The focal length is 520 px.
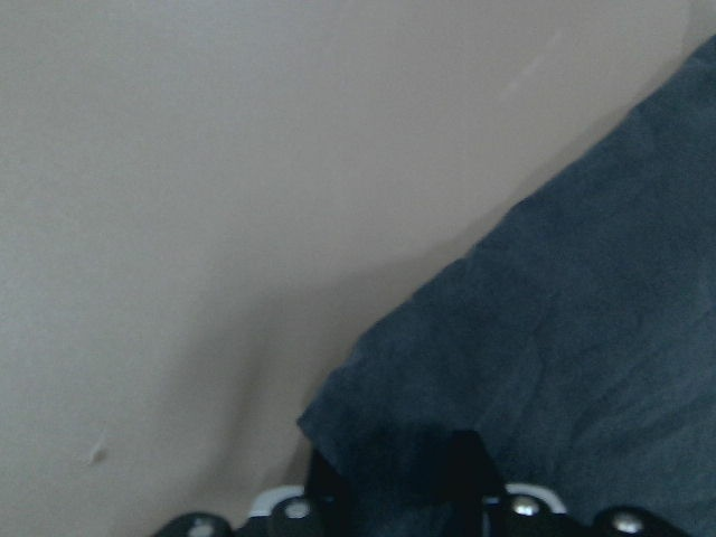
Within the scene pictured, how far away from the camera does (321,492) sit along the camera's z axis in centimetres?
11.6

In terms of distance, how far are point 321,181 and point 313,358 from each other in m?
0.052

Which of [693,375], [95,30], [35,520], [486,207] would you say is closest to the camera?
[35,520]

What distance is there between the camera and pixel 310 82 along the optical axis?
0.161 meters

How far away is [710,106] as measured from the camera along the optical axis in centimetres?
24.5

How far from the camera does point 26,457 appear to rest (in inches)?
4.54

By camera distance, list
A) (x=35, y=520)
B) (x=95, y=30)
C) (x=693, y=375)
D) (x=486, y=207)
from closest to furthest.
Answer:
(x=35, y=520) → (x=95, y=30) → (x=486, y=207) → (x=693, y=375)

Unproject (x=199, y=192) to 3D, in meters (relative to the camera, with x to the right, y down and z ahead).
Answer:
(-0.043, -0.021, 0.142)

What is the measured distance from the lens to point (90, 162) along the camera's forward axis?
0.436 ft

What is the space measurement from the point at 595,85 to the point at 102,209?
0.646 feet

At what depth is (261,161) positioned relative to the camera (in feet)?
0.490

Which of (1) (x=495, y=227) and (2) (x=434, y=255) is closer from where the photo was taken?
(2) (x=434, y=255)

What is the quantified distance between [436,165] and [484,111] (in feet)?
0.109

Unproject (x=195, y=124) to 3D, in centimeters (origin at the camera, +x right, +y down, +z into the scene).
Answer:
(-4.5, -4.1, 14.5)

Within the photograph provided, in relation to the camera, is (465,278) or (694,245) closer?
(465,278)

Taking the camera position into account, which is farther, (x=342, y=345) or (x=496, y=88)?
(x=496, y=88)

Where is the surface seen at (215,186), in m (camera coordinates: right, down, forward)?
(-0.039, -0.023, 0.143)

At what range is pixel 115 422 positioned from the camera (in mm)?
124

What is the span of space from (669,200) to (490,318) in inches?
4.02

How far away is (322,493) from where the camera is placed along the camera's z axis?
0.378 feet

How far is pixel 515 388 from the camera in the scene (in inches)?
7.25

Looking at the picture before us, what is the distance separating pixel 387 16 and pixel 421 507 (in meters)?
0.162

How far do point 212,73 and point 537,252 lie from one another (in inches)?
5.11
